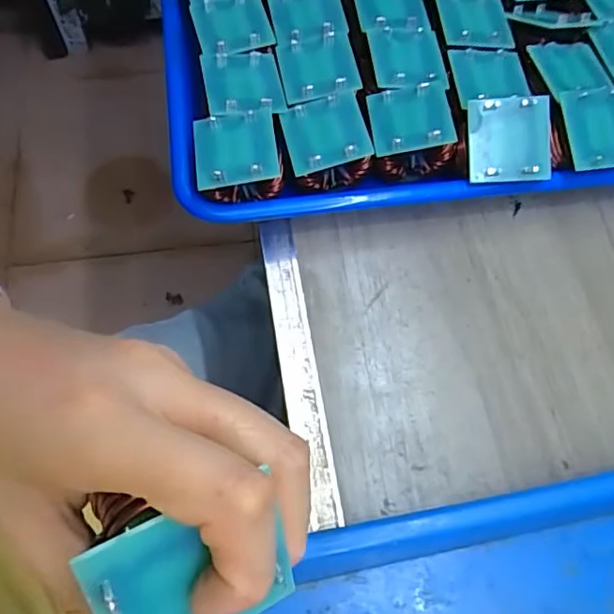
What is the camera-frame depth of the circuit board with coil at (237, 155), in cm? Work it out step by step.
Edge pixels: (194, 156), (276, 142)
Physical size parallel to the image plane ~ 4.8 cm
Apparent size = sqrt((276 - 194)**2 + (156 - 142)**2) = 83 px
Focal length ~ 550 px
Depth = focal length * physical size / apparent size = 550 * 4.8 / 83 = 31.8 cm
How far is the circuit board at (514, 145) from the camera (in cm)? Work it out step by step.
Edge pixels: (510, 96), (510, 183)
Physical size parallel to the image plane ~ 4.9 cm
Apparent size = 183 - 96 = 87 px
Depth = focal length * physical size / apparent size = 550 * 4.9 / 87 = 31.0 cm
